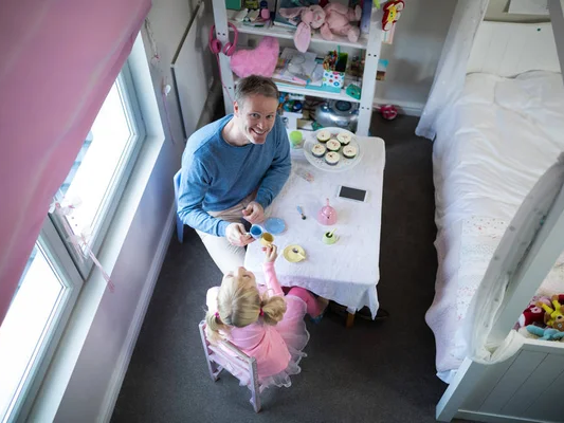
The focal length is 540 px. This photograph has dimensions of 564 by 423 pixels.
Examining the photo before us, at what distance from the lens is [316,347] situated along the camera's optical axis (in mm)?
2564

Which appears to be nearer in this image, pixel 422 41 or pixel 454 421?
pixel 454 421

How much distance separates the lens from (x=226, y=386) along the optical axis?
2.45m

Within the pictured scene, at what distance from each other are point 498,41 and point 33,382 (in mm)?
2810

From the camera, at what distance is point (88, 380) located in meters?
2.15

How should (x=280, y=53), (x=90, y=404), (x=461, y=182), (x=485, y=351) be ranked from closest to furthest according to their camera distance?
1. (x=485, y=351)
2. (x=90, y=404)
3. (x=461, y=182)
4. (x=280, y=53)

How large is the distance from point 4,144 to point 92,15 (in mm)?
535

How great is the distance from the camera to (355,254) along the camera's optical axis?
2151 mm

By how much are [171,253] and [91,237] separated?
73cm

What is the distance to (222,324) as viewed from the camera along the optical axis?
1962 millimetres

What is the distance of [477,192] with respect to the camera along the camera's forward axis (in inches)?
103

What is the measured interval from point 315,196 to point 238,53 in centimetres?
107

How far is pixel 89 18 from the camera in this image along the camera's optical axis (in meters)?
1.56

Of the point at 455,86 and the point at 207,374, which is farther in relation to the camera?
the point at 455,86

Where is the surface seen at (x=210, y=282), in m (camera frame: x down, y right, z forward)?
(0.37, -0.37, 2.79)

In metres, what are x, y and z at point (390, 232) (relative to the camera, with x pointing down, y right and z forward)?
(0.11, 0.61, 3.00)

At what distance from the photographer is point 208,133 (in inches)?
84.4

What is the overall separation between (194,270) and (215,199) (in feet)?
2.07

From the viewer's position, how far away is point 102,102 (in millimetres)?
1710

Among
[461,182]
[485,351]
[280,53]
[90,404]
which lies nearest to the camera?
[485,351]

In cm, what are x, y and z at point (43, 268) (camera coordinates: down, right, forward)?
(21, -88, 202)

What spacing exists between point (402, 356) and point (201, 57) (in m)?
1.97

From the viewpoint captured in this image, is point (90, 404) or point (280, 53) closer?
point (90, 404)
